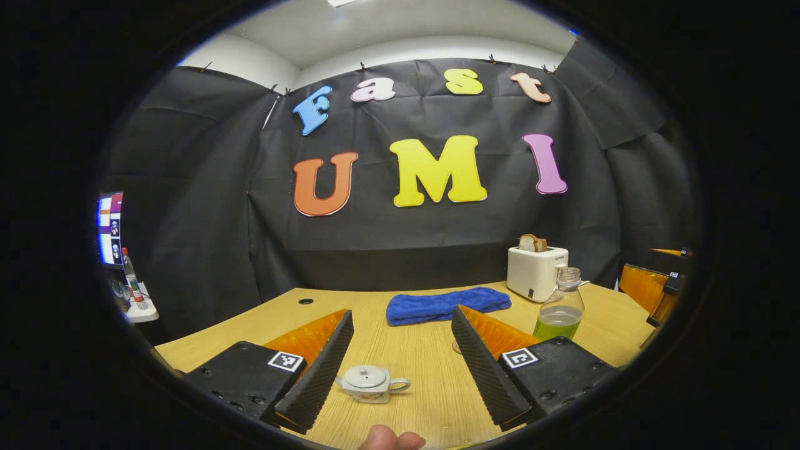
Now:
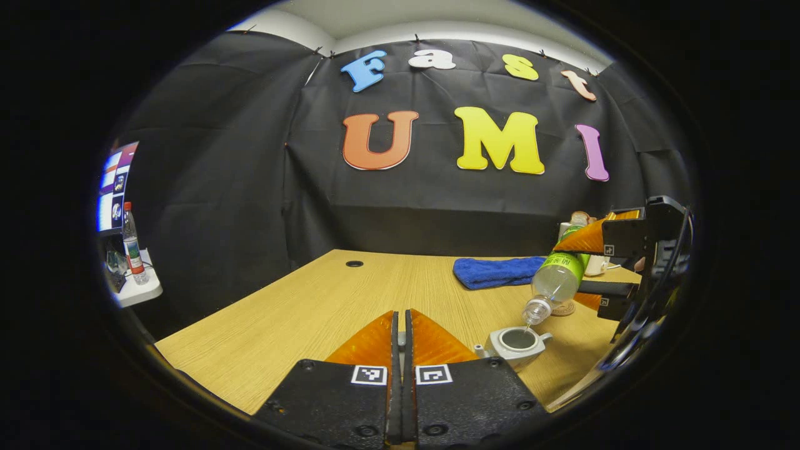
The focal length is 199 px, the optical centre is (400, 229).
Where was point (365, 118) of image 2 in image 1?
[311, 163]
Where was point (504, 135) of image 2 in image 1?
[440, 165]
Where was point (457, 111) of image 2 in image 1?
[393, 147]
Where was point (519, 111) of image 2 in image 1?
[457, 134]
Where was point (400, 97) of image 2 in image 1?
[342, 137]
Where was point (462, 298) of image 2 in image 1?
[380, 334]
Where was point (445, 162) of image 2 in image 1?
[384, 202]
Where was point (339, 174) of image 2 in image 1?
[292, 221]
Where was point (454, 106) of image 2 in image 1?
[390, 141]
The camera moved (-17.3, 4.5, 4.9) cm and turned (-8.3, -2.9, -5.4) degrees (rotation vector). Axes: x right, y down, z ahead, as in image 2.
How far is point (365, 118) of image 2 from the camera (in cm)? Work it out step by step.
Match in image 1: (311, 163)
Lens distortion: too large to triangulate
Depth ≈ 69.9 cm
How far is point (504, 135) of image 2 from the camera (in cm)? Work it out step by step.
Match in image 1: (440, 165)
Lens distortion: too large to triangulate
Depth ≈ 59.1 cm
